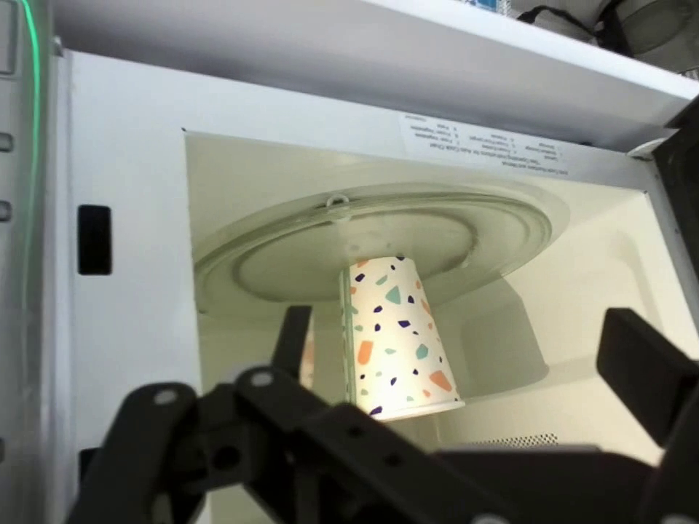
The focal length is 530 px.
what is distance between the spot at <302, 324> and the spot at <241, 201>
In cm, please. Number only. 16.1
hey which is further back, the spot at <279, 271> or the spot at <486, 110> spot at <279, 271>
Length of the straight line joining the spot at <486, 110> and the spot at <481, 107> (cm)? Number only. 0.6
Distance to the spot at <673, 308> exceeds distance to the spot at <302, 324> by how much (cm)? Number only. 21.5
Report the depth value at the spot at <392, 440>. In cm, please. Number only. 8.9
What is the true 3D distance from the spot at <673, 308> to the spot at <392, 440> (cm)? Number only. 34.1
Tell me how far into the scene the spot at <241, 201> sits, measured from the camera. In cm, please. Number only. 28.8
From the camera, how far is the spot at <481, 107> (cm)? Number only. 32.0
